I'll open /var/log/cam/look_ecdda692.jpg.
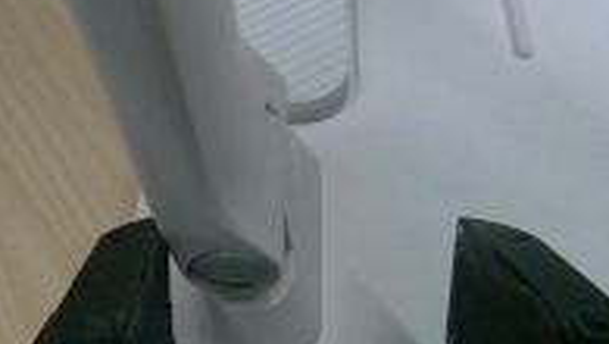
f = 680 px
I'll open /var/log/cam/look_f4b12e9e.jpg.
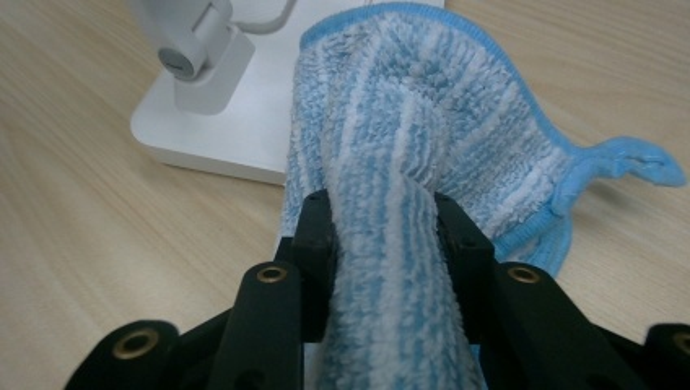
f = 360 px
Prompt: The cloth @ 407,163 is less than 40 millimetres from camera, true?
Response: no

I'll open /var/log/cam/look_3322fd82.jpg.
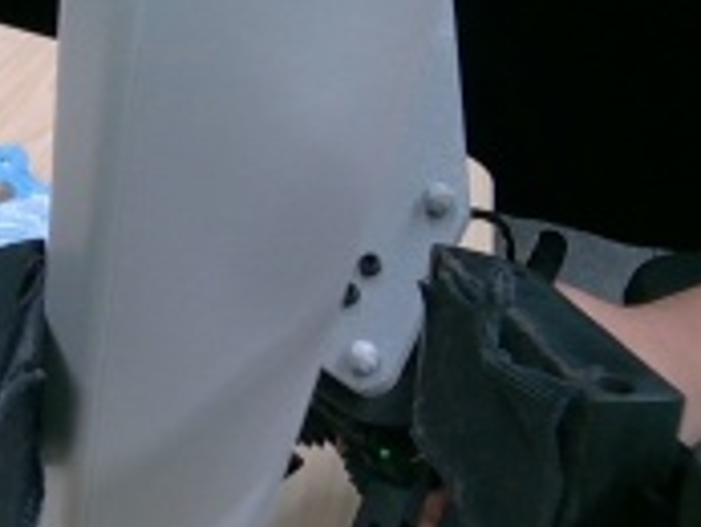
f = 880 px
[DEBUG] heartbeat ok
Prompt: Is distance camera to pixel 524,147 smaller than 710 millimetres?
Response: no

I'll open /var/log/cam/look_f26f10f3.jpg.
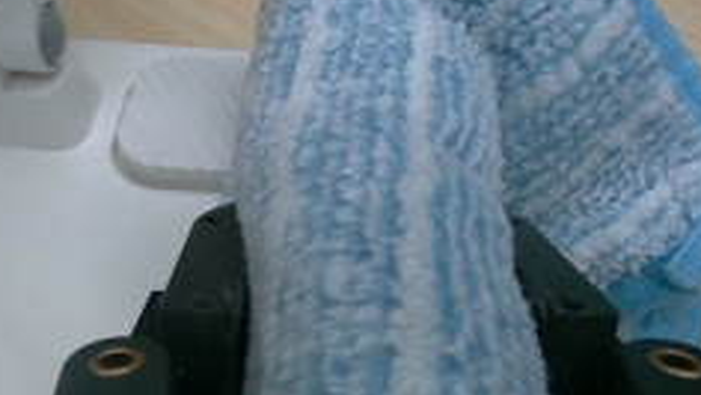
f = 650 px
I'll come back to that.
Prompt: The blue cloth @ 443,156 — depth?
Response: 82 millimetres

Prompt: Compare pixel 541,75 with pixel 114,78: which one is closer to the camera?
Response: pixel 541,75

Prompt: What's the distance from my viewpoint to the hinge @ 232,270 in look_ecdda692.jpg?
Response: 92 millimetres

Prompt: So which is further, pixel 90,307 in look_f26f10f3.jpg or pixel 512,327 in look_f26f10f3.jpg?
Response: pixel 90,307 in look_f26f10f3.jpg

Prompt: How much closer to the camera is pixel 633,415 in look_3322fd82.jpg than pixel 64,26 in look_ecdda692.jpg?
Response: 121 millimetres

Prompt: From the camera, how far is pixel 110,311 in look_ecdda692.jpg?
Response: 71 millimetres

